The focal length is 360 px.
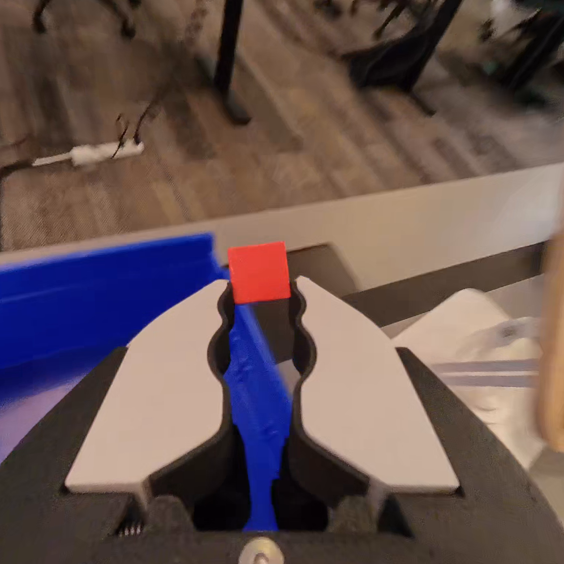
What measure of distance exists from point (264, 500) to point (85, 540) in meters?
0.229

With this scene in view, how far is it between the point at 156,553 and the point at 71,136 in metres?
1.725

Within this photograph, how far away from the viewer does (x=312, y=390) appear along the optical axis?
79 millimetres

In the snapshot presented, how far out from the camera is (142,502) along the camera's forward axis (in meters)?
0.057

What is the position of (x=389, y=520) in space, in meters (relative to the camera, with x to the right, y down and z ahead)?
(0.018, 0.042, 0.060)

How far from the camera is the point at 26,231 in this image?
3.744 ft

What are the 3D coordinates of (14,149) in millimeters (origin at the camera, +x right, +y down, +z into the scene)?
(-988, -477, 1321)

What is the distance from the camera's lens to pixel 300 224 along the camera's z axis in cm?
45.2

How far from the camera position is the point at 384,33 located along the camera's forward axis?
292.3 centimetres

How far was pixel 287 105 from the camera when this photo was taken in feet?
6.628

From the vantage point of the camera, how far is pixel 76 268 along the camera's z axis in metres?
0.223

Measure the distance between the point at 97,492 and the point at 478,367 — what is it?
0.300m

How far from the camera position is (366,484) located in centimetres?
6.1

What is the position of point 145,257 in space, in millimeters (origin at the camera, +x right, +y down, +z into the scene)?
(-93, -15, 242)

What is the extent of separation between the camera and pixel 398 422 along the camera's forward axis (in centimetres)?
7.2
